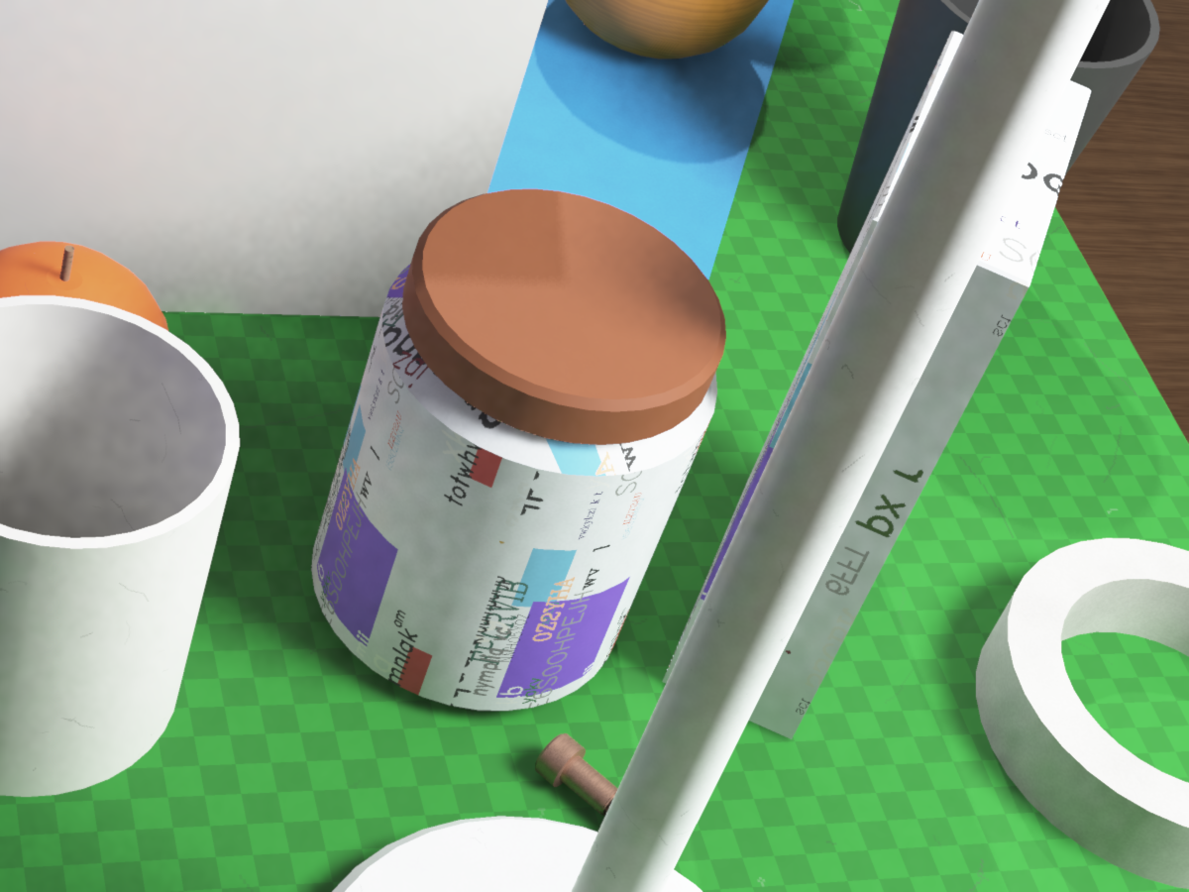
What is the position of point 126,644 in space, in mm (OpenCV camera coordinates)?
(-106, 45, 557)

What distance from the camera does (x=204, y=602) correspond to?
0.642 m

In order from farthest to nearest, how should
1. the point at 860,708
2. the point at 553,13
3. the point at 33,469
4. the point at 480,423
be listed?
the point at 553,13
the point at 860,708
the point at 33,469
the point at 480,423

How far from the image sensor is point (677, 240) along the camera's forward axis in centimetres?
80.5

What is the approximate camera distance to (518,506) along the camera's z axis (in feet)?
1.909

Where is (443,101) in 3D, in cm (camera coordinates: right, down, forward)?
(-4.2, -9.6, 68.4)

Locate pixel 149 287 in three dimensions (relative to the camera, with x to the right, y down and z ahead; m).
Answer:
(-0.128, -0.045, 0.707)

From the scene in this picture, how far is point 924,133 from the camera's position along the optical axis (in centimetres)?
38.7

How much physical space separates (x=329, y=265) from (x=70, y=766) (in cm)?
19.3

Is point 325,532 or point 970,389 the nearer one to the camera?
point 970,389

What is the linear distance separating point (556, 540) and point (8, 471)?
0.139 m

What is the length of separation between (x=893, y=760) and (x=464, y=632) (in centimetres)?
13.2

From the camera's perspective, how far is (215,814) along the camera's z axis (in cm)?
59.6

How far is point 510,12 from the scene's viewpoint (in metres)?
0.667

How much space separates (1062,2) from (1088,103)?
408mm

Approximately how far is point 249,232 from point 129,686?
175 millimetres

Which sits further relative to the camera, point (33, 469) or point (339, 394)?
point (339, 394)

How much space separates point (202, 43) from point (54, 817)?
0.676 ft

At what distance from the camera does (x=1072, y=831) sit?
0.665 meters

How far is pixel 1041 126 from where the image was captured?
0.380m

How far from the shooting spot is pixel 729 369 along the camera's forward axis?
767 mm

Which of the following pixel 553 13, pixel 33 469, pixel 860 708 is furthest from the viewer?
pixel 553 13
